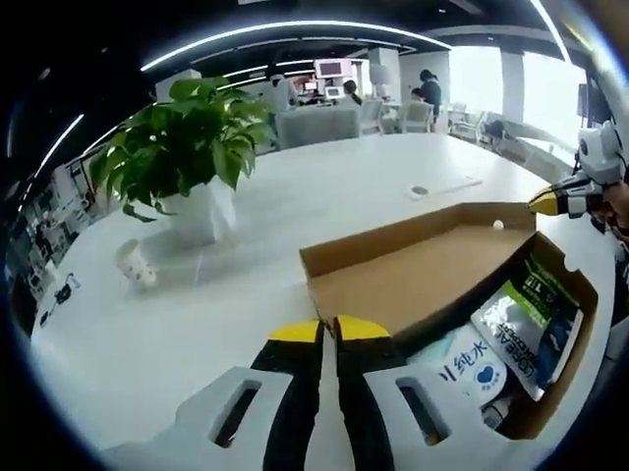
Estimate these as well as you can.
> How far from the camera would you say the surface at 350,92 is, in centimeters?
238.5 cm
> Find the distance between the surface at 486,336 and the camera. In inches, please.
4.5 in
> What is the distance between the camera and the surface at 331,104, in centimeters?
297.6 cm
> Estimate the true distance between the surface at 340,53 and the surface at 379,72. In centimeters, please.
334.4 cm
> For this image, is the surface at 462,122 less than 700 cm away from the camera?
yes
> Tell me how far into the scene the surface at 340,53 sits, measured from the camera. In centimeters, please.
480.9 cm
